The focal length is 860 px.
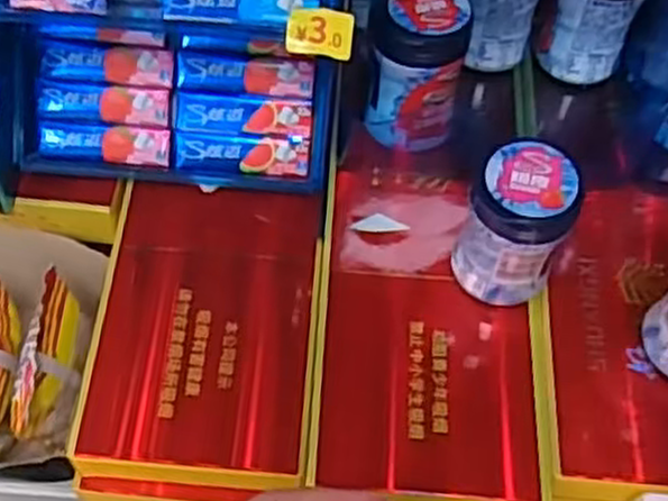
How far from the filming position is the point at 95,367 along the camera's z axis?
0.413 m

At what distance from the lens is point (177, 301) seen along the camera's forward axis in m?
0.430

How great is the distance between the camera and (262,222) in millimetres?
459

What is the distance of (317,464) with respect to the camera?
0.394 metres

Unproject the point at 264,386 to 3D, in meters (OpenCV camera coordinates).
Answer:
(-0.033, 0.065, 0.406)

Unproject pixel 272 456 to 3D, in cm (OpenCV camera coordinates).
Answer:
(-2.9, 9.4, 39.2)

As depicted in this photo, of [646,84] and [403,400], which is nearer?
[403,400]

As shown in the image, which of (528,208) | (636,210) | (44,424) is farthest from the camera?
(636,210)

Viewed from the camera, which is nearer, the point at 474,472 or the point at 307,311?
the point at 474,472

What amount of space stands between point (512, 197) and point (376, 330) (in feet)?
0.322

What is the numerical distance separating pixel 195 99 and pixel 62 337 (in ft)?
0.468

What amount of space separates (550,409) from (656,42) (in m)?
0.221

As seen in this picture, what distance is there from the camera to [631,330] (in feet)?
1.440

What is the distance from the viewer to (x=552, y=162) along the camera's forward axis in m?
0.390

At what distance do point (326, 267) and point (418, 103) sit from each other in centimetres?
9.7

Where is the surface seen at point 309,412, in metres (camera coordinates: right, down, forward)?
(-0.012, 0.077, 0.408)

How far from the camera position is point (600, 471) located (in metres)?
0.403

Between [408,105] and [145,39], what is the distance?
0.457 ft

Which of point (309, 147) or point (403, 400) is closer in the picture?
point (403, 400)

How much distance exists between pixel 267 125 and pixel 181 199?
0.208 ft

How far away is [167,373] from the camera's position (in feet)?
1.351

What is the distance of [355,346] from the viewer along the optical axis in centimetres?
42.2

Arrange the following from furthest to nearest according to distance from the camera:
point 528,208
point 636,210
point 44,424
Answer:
point 636,210 → point 44,424 → point 528,208
